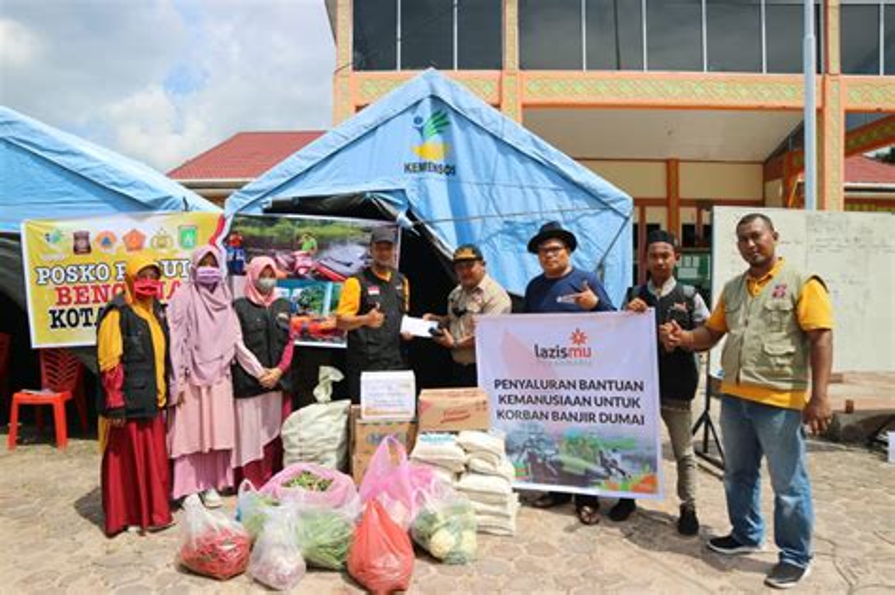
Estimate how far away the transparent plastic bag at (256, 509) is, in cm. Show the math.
Edge pixels: (276, 499), (250, 536)
Physical size ≈ 23.9 cm
Size in pixels = √((276 - 250)² + (536 - 499)²) = 45 px
Focal length ≈ 610 px
Depth = focal length · physical size / size in pixels = 610 · 23.9 / 45 = 324.0 cm
